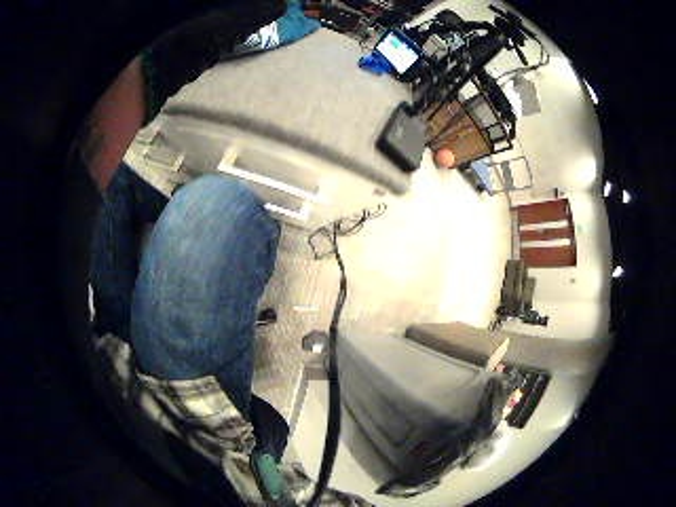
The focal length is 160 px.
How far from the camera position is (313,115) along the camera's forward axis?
0.16 metres

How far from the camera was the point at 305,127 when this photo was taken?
0.16 metres
